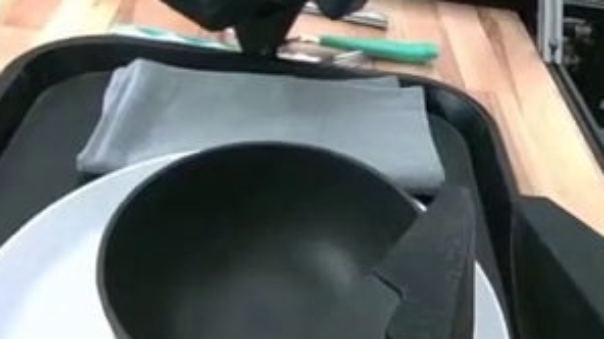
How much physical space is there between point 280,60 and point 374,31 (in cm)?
14.2

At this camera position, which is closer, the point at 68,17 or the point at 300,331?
the point at 300,331

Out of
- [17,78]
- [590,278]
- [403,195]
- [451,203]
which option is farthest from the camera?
[17,78]

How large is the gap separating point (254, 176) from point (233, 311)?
7.0 cm

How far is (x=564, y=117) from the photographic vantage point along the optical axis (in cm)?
57.2

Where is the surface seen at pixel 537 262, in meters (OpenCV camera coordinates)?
(0.030, 0.012, 0.082)

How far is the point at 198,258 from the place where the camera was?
36.1 cm

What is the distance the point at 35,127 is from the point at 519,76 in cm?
41.2

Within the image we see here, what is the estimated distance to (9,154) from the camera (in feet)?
1.510

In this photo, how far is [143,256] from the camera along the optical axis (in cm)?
33.3

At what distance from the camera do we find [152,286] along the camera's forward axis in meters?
0.336

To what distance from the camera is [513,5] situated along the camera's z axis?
0.724m

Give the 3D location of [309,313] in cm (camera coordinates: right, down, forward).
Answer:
(0.6, 7.7, 37.1)

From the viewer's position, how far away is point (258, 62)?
53.9 cm

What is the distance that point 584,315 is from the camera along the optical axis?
0.066 m

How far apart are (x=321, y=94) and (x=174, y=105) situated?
0.109 meters

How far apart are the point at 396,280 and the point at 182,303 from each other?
0.960 ft

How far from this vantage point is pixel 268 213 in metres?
0.374

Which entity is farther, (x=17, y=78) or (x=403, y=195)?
(x=17, y=78)

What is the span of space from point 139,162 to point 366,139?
15.5 cm

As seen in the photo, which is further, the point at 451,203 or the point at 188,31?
the point at 188,31

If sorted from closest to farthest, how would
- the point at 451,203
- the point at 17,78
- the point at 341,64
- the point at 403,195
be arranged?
the point at 451,203, the point at 403,195, the point at 17,78, the point at 341,64

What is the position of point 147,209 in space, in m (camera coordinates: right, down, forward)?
(-0.070, 0.018, 0.336)
